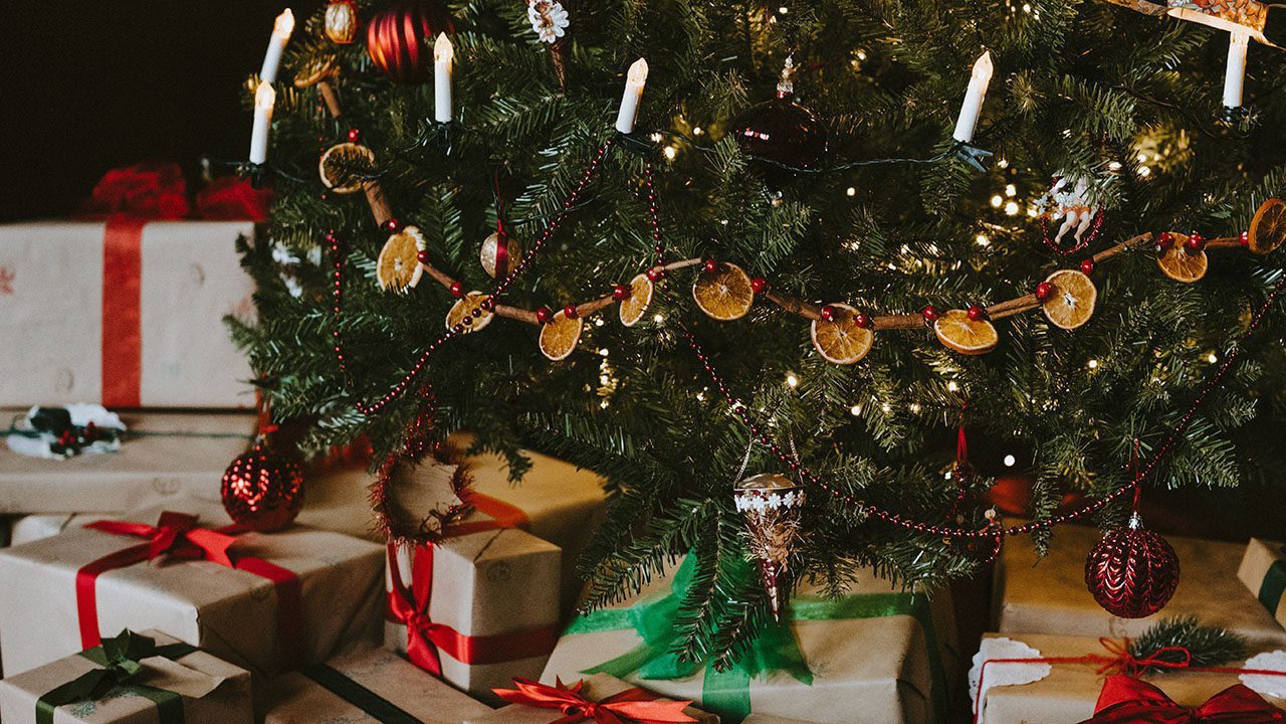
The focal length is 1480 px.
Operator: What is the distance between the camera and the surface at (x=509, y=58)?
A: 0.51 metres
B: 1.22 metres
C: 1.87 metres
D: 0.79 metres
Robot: B
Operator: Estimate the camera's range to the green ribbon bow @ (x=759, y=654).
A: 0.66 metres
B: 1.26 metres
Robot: B
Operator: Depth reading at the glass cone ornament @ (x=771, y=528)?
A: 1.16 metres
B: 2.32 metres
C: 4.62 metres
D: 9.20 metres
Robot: A
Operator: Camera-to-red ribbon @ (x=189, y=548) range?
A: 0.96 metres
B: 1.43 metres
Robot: B
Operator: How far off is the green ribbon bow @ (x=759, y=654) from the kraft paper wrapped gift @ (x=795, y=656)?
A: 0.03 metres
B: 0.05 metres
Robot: A
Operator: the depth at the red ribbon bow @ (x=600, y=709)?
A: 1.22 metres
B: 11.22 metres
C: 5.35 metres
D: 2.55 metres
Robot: A
